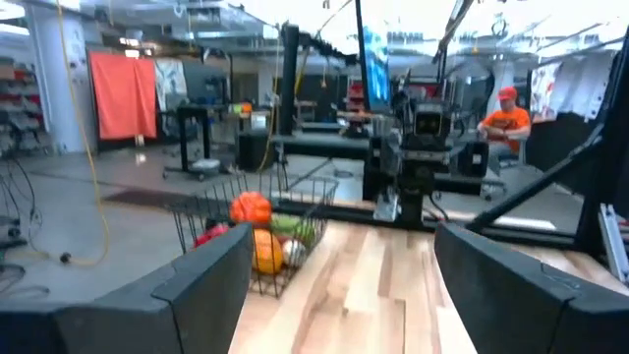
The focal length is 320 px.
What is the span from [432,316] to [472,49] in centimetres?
501.4

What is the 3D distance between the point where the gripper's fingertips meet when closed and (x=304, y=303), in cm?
39.3

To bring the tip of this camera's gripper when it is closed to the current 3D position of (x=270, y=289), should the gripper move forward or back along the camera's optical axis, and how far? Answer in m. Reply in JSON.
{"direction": "forward", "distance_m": 0.386}

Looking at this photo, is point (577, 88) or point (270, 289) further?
point (577, 88)

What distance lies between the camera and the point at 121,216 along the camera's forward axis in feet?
9.801

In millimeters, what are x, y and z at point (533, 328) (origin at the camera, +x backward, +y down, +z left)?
(-65, 31, -44)

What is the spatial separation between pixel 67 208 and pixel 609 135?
3984mm

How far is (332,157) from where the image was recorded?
1.126 meters

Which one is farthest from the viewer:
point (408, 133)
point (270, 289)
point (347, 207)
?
point (347, 207)

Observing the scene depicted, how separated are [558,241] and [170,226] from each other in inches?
110.27

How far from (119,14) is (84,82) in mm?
1290

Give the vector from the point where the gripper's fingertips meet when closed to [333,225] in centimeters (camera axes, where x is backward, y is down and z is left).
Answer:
(-64.8, 9.0, -2.9)

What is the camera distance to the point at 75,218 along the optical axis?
114.43 inches

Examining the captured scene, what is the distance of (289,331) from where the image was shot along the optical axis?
409 millimetres

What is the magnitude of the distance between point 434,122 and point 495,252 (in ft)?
1.592

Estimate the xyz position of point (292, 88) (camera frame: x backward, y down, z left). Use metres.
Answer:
(-1.174, -0.339, 0.092)

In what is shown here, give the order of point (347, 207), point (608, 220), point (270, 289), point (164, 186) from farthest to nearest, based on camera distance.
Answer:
point (164, 186)
point (347, 207)
point (608, 220)
point (270, 289)

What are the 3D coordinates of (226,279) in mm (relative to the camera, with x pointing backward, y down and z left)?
(-82, 26, 24)

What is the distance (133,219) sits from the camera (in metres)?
2.917

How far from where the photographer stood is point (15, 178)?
3.872 metres

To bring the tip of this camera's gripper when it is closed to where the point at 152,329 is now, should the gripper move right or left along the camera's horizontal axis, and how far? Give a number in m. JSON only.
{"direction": "left", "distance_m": 0.038}

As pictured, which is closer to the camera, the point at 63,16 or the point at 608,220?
the point at 608,220

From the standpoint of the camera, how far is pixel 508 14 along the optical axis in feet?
14.065

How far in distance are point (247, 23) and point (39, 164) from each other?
3894 millimetres

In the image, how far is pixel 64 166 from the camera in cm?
470.7

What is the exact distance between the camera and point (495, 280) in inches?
2.97

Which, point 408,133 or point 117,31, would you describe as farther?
point 117,31
